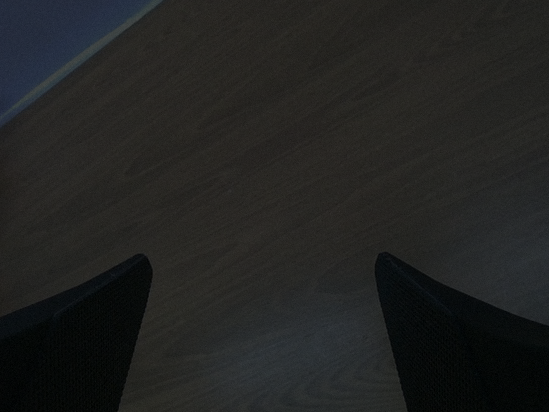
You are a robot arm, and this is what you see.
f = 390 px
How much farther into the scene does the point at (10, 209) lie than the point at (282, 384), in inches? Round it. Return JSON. {"answer_in": 10}
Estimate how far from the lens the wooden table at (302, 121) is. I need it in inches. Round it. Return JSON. {"answer_in": 14}
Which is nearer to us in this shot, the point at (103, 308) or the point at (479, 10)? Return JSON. {"answer": "point at (103, 308)"}
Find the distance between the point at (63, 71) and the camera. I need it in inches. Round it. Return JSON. {"answer_in": 24}
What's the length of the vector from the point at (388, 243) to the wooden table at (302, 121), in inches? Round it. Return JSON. {"answer_in": 6}
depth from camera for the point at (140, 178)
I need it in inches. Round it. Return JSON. {"answer_in": 17}
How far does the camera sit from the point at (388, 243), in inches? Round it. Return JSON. {"answer_in": 11}
